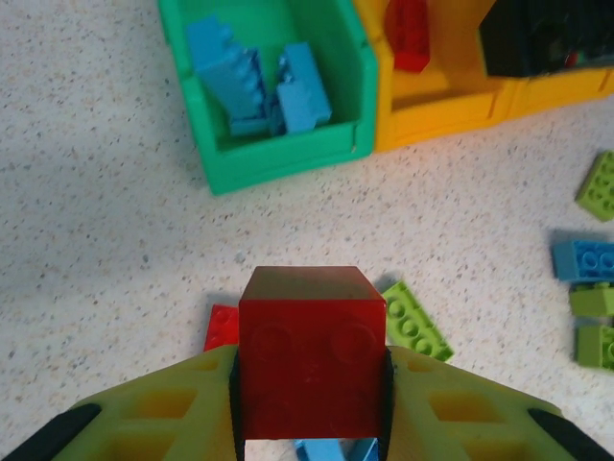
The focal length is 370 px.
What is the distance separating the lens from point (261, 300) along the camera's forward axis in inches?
3.17

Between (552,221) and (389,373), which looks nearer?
(389,373)

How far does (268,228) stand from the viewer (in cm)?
27.6

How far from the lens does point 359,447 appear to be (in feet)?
0.775

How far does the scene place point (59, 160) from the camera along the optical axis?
26.3 centimetres

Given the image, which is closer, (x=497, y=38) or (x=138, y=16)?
(x=497, y=38)

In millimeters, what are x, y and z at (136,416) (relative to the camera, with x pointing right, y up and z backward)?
(-30, -33, -66)

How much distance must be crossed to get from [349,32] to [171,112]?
0.476 ft

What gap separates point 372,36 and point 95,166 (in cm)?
21.1

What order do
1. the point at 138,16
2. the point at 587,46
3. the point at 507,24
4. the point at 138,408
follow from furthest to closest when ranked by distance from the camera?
the point at 138,16
the point at 507,24
the point at 587,46
the point at 138,408

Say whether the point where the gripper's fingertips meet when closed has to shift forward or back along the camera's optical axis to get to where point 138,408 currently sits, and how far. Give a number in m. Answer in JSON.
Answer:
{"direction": "back", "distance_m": 0.026}

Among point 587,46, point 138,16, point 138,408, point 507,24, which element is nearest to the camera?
point 138,408

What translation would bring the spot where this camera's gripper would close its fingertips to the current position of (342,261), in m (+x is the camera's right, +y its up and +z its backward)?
(0.025, 0.011, -0.186)

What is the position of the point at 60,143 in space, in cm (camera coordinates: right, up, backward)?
(-17.7, 6.2, -26.6)

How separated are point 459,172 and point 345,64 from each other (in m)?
0.136

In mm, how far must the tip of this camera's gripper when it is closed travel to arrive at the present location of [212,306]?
175

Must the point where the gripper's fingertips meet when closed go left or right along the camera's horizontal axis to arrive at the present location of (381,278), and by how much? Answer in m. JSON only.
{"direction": "right", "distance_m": 0.055}

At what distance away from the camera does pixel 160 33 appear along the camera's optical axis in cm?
30.3

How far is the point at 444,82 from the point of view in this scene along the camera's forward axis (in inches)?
13.01

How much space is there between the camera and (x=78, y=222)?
254 mm

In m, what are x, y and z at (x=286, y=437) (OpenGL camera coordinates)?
(-0.005, -0.046, -0.081)

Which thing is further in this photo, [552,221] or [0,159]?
[552,221]

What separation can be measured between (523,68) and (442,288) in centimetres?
16.0

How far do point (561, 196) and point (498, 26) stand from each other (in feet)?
0.548

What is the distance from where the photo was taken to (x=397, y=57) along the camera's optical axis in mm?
311

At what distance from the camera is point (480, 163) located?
12.73 inches

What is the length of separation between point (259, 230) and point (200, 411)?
0.706 feet
